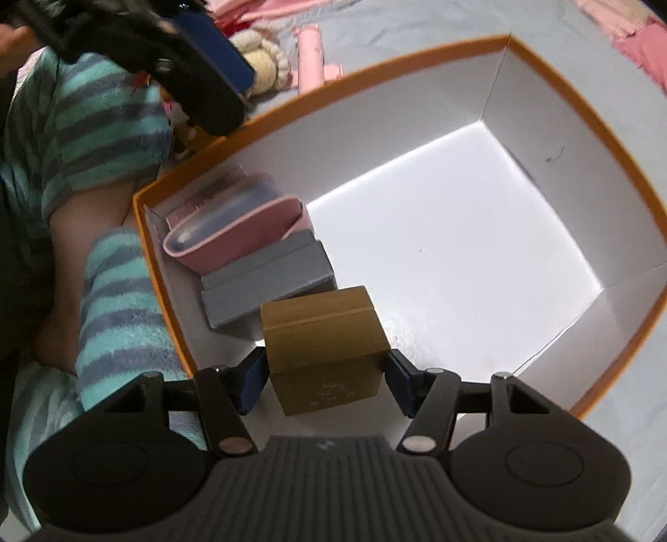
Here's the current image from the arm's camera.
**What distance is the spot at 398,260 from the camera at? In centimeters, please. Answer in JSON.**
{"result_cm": 23.8}

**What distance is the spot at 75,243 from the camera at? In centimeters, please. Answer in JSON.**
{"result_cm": 20.7}

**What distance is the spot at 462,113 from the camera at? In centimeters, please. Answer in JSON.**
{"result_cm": 23.6}

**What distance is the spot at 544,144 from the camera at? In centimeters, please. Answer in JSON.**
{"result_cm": 19.5}

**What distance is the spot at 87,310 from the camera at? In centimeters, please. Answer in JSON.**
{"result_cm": 17.6}

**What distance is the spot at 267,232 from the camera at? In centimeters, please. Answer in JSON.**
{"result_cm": 17.0}

